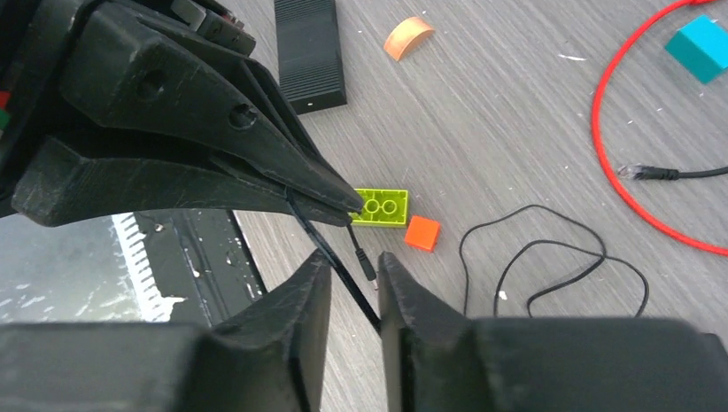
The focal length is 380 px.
From where this photo was taken, how far away is the spot at [386, 58]? A rough figure will do. 42 centimetres
i need the depth for the spot at [214, 241]
A rough figure will do. 40 centimetres
From the camera's point of view, is the spot at [433, 320] or the spot at [403, 48] farther away? the spot at [403, 48]
Checking: how far is the spot at [148, 170] from my camera right now? A rough figure will do. 10 centimetres
Which is closer to the camera if you compare the spot at [210, 252] and the spot at [158, 100]? the spot at [158, 100]
What distance is there between the spot at [214, 241] and the spot at [386, 58]? A rough figure will do. 27 centimetres
